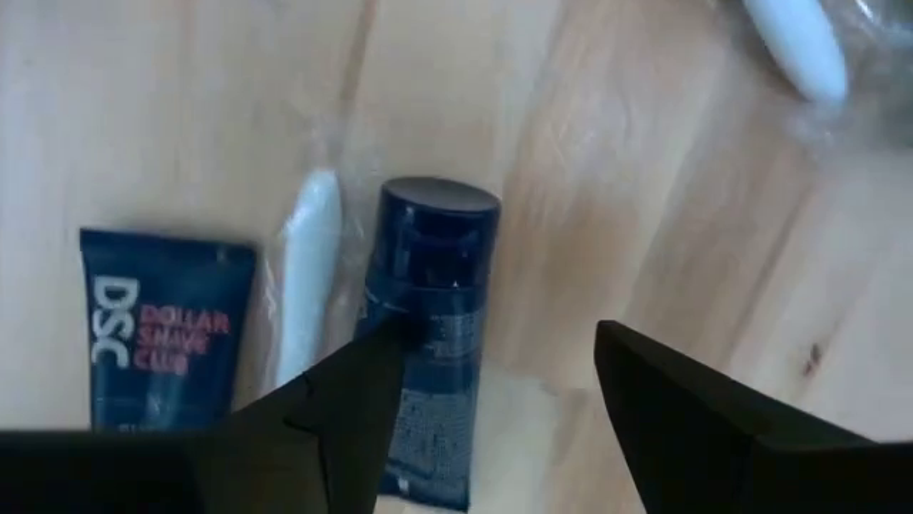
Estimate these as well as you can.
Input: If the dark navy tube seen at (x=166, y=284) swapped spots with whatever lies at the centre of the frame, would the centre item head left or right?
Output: left
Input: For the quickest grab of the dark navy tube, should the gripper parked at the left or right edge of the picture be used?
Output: left
